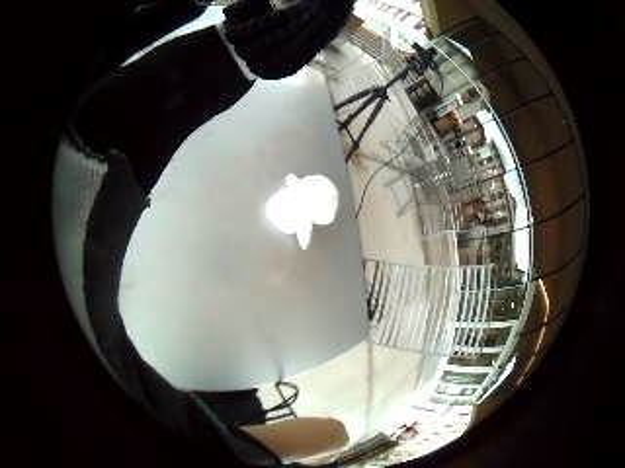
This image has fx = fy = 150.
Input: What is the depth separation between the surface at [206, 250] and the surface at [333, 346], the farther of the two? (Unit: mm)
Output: 94
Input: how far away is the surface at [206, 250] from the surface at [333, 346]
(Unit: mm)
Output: 385
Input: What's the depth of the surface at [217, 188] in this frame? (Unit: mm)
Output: 254
